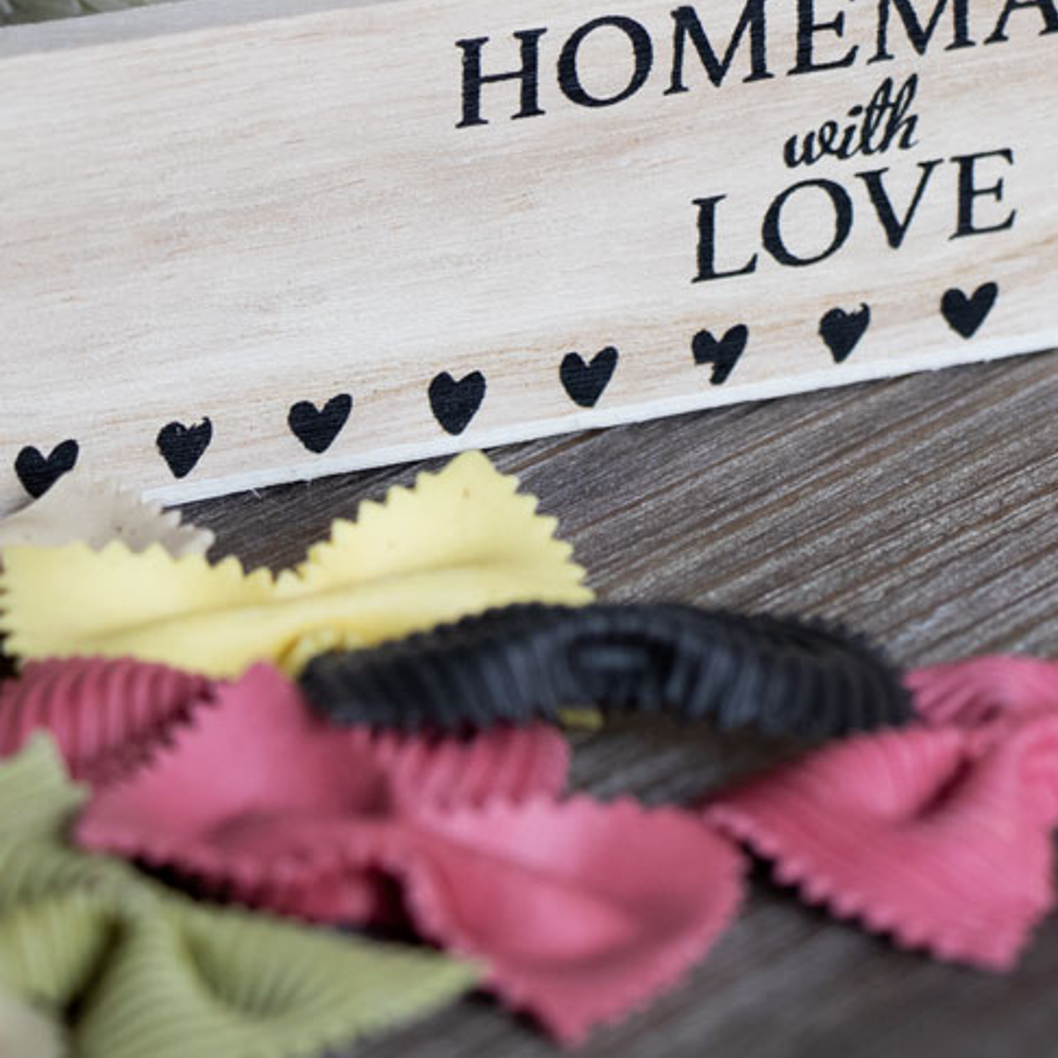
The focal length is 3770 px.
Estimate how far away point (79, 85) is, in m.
0.278
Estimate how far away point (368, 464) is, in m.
0.300
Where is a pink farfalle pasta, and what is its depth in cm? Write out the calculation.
Position in the image: (432, 850)
Edges: (138, 771), (726, 921)
Apparent size = sqrt((726 - 138)**2 + (921 - 771)**2) = 607 px
True size ~ 3.9 cm
Depth = focal length * true size / apparent size = 3770 * 3.9 / 607 = 24.2 cm
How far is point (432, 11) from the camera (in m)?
0.286
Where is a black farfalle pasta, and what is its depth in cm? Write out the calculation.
Position in the image: (617, 673)
Edges: (303, 673), (900, 673)
Apparent size = 900 - 303 = 597 px
True size ~ 4.0 cm
Depth = focal length * true size / apparent size = 3770 * 4.0 / 597 = 25.3 cm
